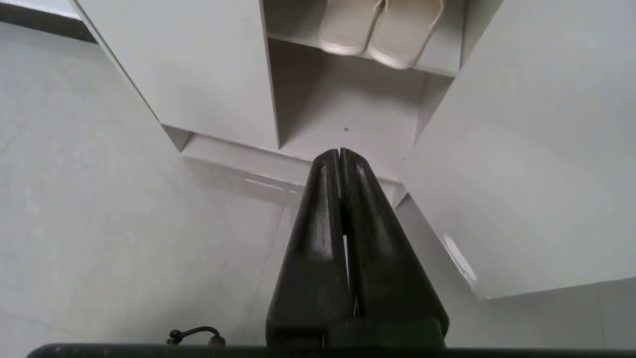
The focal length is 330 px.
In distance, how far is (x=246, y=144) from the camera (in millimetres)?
792

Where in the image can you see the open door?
(538, 149)
